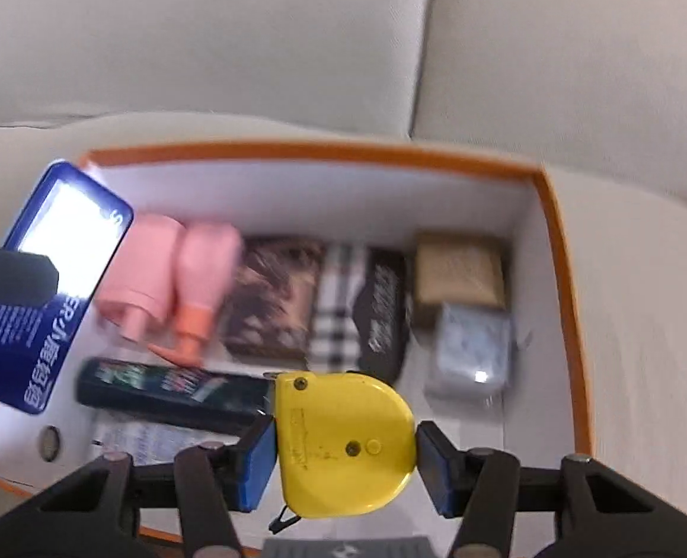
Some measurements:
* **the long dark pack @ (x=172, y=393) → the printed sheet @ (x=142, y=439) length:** 4.6 cm
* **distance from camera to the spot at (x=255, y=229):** 34.7 cm
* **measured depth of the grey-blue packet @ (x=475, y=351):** 28.4 cm
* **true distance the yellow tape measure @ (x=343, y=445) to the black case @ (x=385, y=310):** 21.0 cm
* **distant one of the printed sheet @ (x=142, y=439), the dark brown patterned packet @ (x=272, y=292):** the dark brown patterned packet
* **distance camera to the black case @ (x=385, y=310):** 32.6 cm
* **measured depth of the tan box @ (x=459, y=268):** 31.5 cm
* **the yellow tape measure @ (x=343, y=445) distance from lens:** 12.0 cm
